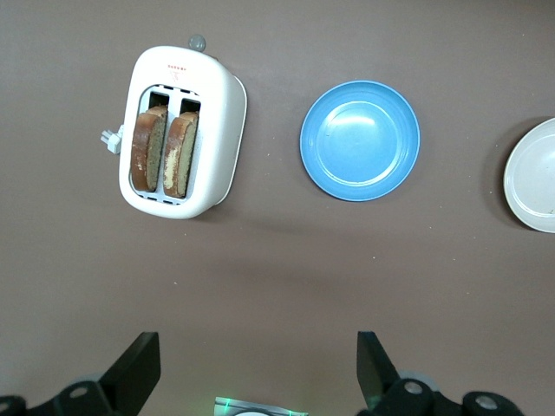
Input: In the picture, is the slice further left or further right than the plate at (361, 132)?
Output: Left.
Input: Is the slice supposed to come closer to the camera or go farther from the camera to get to the plate at (361, 132)?
Output: Farther.
Input: Is the plate at (361, 132) narrow enough to be grasped by fingers that can open only to 90 millimeters?
Output: No.
